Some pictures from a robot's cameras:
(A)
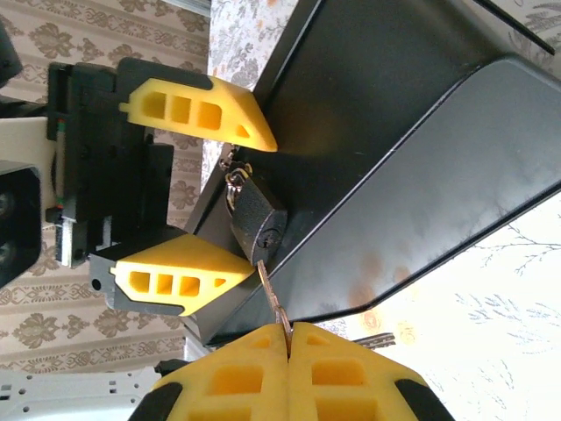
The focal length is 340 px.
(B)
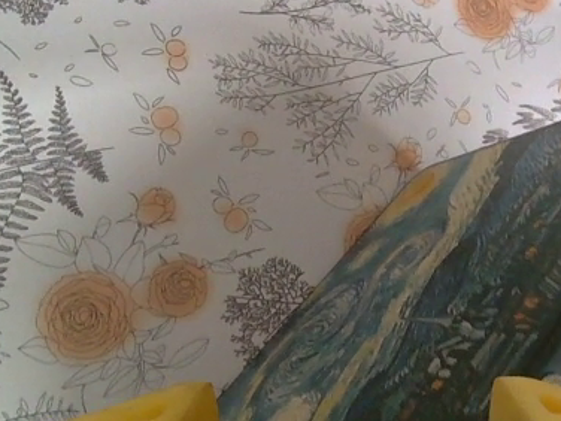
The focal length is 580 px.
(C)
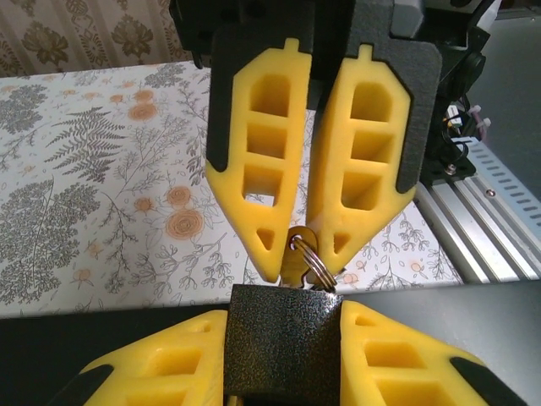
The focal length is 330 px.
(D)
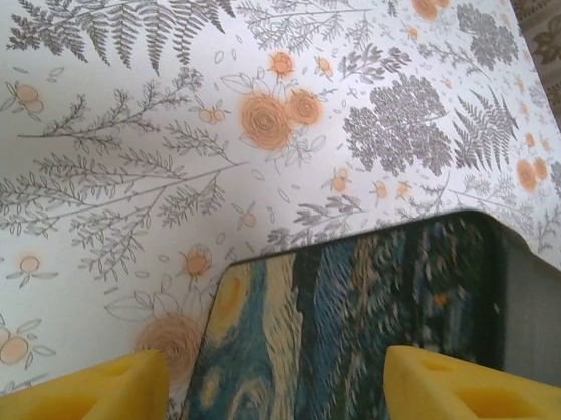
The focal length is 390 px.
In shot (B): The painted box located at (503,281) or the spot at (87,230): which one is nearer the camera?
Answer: The painted box located at (503,281)
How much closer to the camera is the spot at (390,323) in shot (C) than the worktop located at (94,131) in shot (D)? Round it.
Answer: 15 centimeters
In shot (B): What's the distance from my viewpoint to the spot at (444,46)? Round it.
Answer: Approximately 34 centimeters
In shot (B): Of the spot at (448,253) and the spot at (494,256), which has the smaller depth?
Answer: The spot at (494,256)
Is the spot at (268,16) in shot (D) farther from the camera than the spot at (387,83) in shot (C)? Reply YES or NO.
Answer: YES
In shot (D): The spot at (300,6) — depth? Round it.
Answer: Approximately 34 centimeters
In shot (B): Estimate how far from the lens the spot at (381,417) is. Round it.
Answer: Approximately 16 centimeters
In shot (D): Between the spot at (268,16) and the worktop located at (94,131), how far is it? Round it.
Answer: Approximately 18 centimeters
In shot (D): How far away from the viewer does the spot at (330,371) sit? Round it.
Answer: Approximately 15 centimeters
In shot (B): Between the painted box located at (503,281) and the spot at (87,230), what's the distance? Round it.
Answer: Approximately 19 centimeters
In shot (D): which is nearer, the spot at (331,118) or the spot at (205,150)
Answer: The spot at (205,150)
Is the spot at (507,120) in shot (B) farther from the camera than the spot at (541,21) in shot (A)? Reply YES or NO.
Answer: YES
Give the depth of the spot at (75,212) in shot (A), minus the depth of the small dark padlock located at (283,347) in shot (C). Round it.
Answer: 7 centimeters
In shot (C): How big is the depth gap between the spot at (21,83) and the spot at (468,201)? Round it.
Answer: Approximately 14 centimeters
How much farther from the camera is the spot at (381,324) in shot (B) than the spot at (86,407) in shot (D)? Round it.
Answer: 13 centimeters
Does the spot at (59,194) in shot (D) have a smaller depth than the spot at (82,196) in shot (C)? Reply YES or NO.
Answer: YES
